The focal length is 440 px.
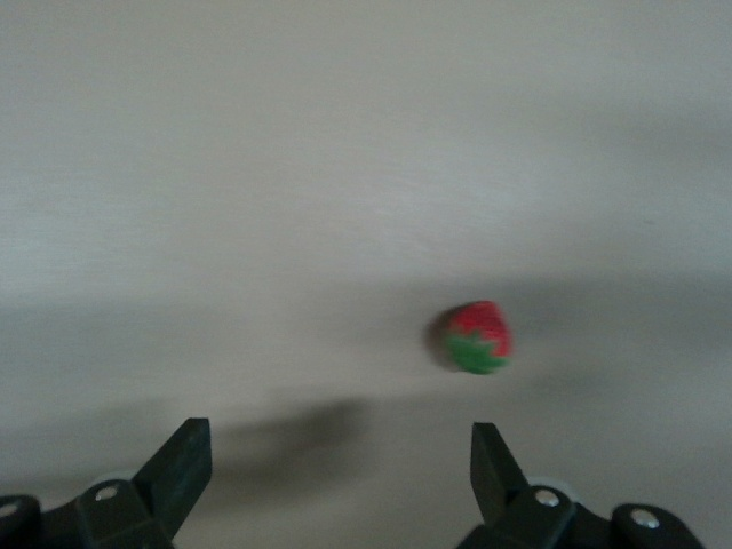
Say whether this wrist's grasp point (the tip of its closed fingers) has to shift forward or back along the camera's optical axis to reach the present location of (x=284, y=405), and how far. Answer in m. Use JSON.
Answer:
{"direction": "forward", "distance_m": 0.040}

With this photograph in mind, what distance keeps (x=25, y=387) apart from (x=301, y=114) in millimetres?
165

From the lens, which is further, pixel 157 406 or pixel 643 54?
pixel 643 54

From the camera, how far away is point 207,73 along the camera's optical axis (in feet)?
0.643

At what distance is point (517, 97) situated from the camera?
0.230 meters

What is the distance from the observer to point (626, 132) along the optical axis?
245 mm

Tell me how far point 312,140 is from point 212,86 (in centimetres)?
5.0

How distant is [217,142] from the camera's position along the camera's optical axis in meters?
0.197

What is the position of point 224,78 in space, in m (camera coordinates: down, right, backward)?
(-0.090, -0.065, -0.197)

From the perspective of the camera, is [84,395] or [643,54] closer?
[84,395]

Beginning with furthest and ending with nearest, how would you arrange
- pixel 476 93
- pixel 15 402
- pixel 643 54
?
1. pixel 643 54
2. pixel 476 93
3. pixel 15 402

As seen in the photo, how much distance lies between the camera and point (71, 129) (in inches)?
7.25

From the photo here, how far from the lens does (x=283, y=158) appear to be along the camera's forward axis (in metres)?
0.203

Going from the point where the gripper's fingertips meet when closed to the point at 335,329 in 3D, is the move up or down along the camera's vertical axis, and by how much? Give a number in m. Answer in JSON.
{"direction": "up", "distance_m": 0.038}

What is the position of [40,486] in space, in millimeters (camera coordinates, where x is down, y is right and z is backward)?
(86, -136, -182)

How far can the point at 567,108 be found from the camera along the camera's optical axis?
23.7 cm

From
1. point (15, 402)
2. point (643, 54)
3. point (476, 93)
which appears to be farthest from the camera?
point (643, 54)

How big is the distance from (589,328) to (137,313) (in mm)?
226

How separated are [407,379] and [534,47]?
0.185 m

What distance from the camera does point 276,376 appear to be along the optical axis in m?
0.203

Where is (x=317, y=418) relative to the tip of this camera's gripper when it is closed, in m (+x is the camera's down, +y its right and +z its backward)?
(0.003, -0.014, -0.043)

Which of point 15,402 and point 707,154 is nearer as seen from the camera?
point 15,402

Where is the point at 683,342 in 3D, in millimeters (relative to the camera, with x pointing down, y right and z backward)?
(37, 182, -255)

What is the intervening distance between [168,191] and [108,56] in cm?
6.2

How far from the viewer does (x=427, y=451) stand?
0.719 ft

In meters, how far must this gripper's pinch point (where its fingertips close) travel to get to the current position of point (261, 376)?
0.057
